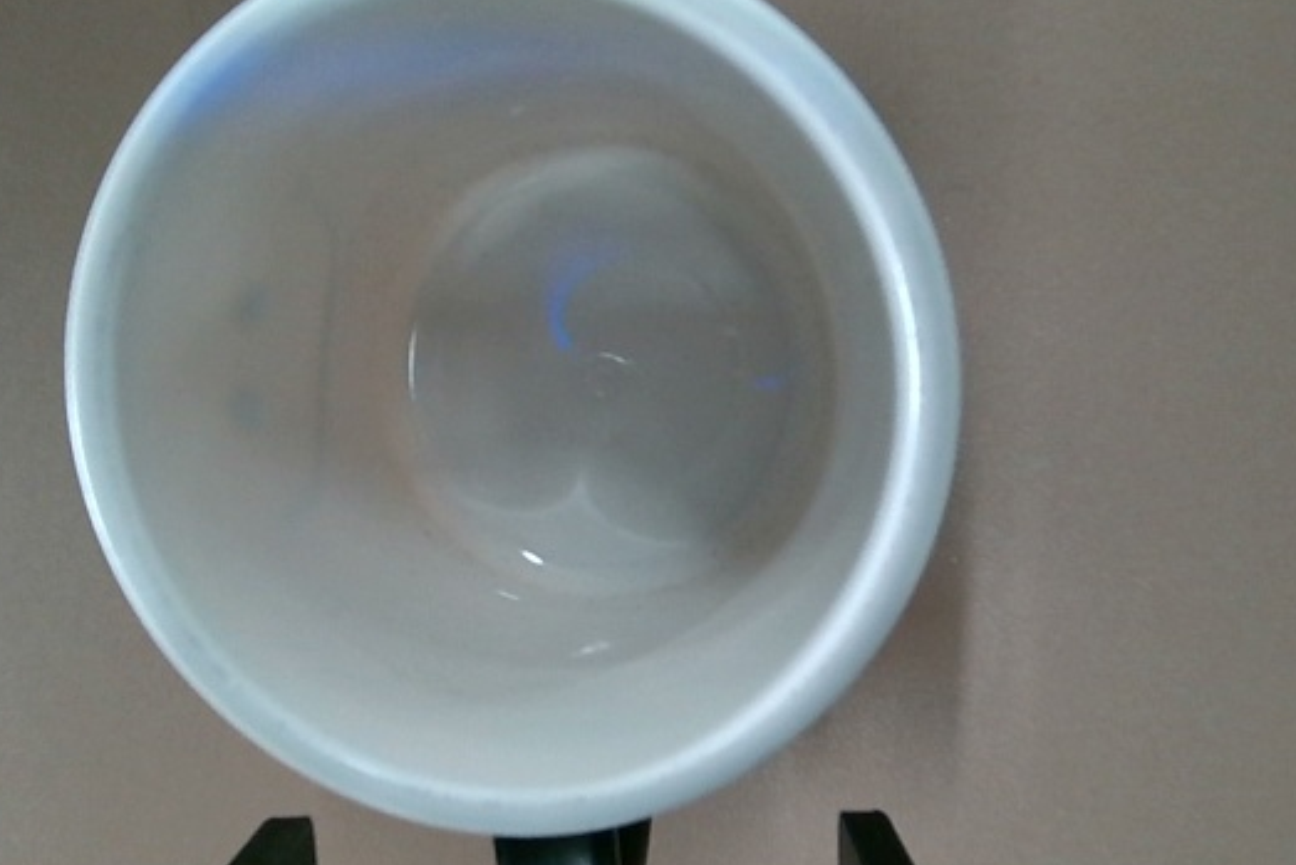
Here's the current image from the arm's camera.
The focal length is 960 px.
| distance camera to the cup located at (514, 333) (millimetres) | 183 |
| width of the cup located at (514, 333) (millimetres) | 94 |
